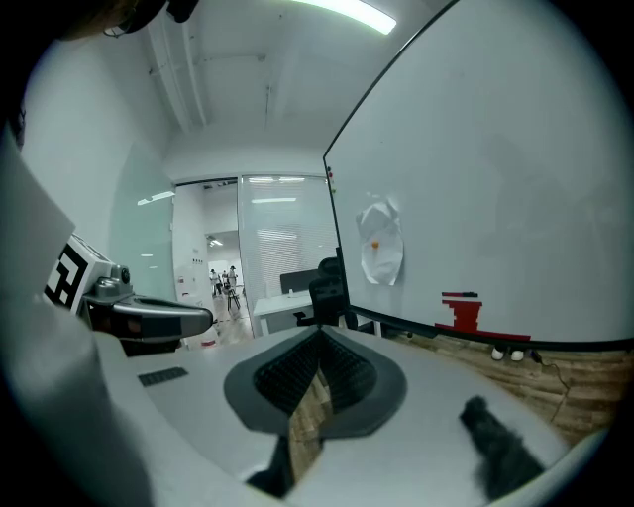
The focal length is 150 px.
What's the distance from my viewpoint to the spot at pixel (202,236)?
2.97 m.
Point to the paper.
(381,243)
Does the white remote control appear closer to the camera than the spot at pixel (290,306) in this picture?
Not in view.
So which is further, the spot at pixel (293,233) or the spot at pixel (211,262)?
The spot at pixel (211,262).
